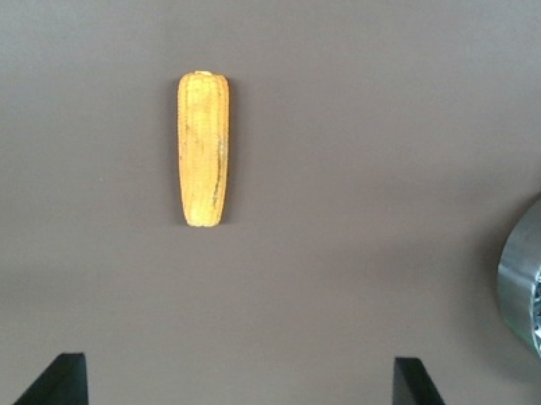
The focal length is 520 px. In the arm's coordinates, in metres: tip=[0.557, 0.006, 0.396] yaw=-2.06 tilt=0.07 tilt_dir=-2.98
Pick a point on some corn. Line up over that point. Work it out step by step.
Corn: at (202, 90)
Spot straight below the gripper: (249, 172)
Gap right in the image ≈ -0.043 m
Gap up in the image ≈ 0.087 m
Image right, in the arm's axes = (cos(yaw), sin(yaw)) = (cos(-2.06), sin(-2.06)) = (-0.470, -0.883)
Image up, in the arm's axes = (-sin(yaw), cos(yaw)) = (0.883, -0.470)
Move = gap right × image right + gap up × image up = -0.043 × (-0.470, -0.883) + 0.087 × (0.883, -0.470) = (0.097, -0.003) m
New position = tip + move = (0.557, 0.006) + (0.097, -0.003) = (0.654, 0.003) m
Distance to move = √(0.097² + (-0.003)²) = 0.097 m
Lined up before moving (within 0.02 m)? 0.097 ≥ 0.02, so no
